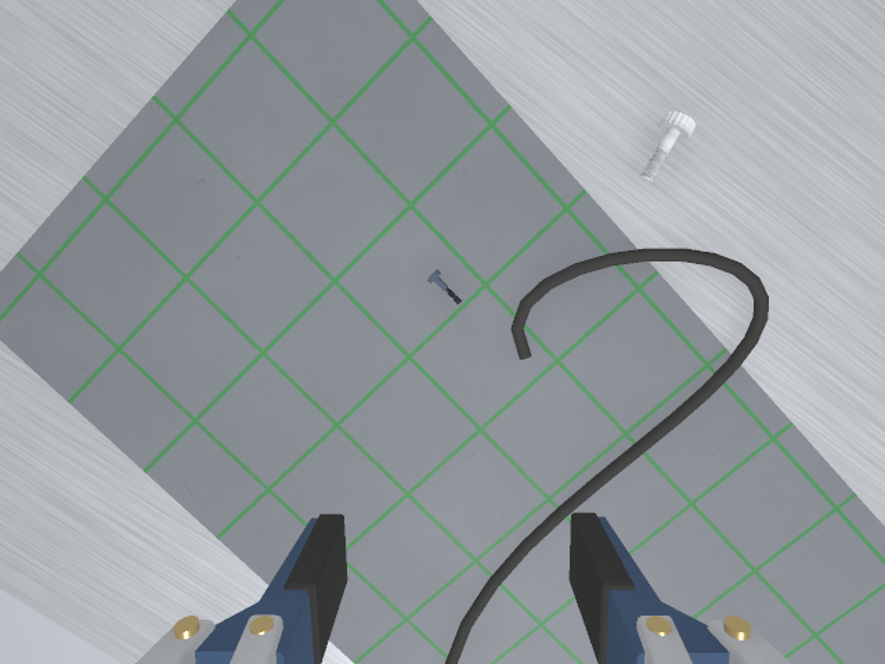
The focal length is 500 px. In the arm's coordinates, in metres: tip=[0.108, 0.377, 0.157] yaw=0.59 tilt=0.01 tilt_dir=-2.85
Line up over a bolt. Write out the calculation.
Bolt: pixel (443, 285)
Spot straight below the gripper: (456, 418)
Gap right in the picture: about -0.006 m
Gap up in the picture: about 0.067 m
Picture right, in the arm's axes = (cos(yaw), sin(yaw)) = (cos(0.59), sin(0.59)) = (0.831, 0.556)
Picture up, in the arm's axes = (-sin(yaw), cos(yaw)) = (-0.556, 0.831)
Move = gap right * picture right + gap up * picture up = -0.006 * (0.831, 0.556) + 0.067 * (-0.556, 0.831) = (-0.042, 0.052) m
Target = tip + move = (0.108, 0.377) + (-0.042, 0.052) = (0.066, 0.429) m
Length of the move = sqrt((-0.042)^2 + 0.052^2) = 0.067 m
Lined up to begin with (within 0.02 m)? 0.067 >= 0.02, so no
